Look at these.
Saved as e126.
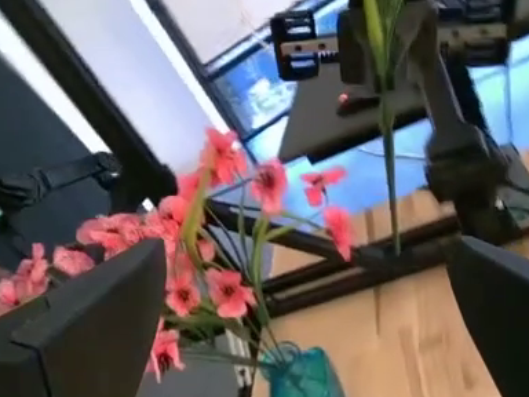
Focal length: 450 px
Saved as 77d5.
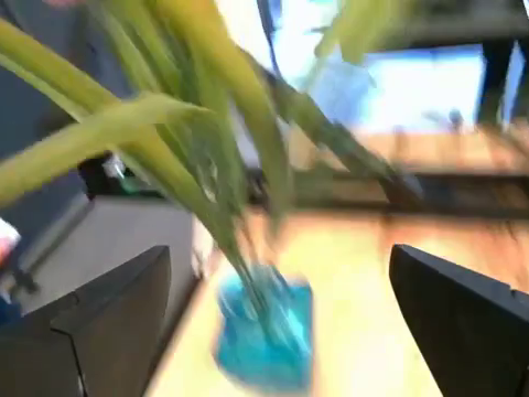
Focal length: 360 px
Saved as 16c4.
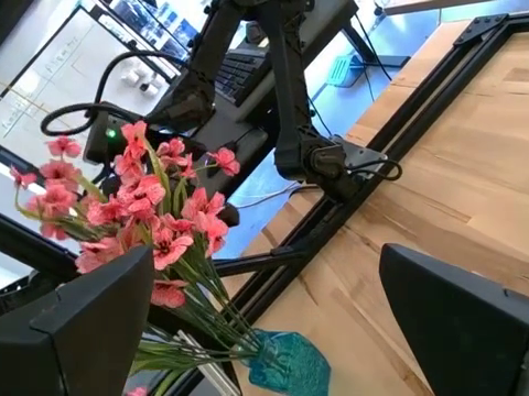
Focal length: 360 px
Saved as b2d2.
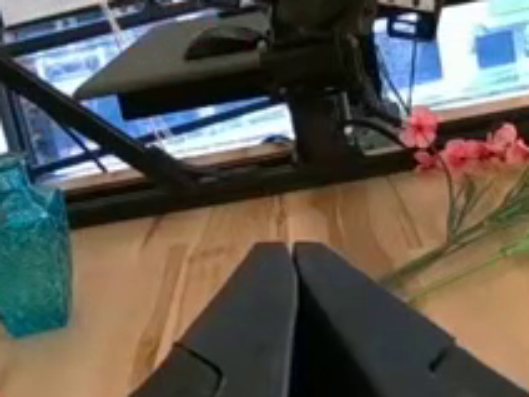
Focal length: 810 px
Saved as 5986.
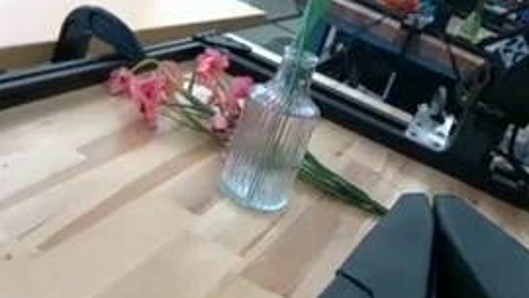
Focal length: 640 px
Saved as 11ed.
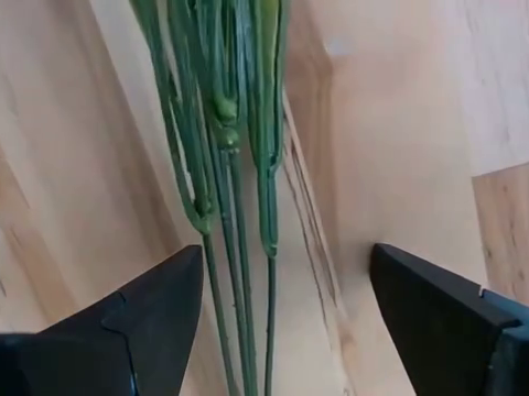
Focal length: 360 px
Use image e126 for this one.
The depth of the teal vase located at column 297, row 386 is 0.46 metres.
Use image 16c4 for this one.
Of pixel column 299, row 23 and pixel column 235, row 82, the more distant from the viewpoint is pixel column 235, row 82.
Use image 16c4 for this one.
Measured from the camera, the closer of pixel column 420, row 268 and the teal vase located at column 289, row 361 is pixel column 420, row 268.
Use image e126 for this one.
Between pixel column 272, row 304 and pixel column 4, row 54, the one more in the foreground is pixel column 272, row 304.
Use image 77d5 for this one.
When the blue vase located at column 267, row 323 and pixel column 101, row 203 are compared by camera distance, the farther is pixel column 101, row 203.
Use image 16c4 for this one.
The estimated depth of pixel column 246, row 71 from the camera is 0.99 metres.
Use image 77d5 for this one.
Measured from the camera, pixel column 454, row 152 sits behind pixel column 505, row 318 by 0.40 metres.
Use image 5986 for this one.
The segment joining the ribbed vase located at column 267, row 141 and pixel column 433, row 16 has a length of 1.54 metres.
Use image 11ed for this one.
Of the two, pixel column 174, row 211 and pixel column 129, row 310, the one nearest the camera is pixel column 129, row 310.
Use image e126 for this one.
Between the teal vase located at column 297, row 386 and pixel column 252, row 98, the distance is 2.78 metres.
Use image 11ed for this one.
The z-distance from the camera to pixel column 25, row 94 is 0.10 metres.
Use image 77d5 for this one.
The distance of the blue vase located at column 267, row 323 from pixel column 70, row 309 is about 0.18 metres.
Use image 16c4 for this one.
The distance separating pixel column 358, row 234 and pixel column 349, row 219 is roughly 0.04 metres.
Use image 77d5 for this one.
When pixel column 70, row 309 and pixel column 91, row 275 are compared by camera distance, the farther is pixel column 91, row 275.
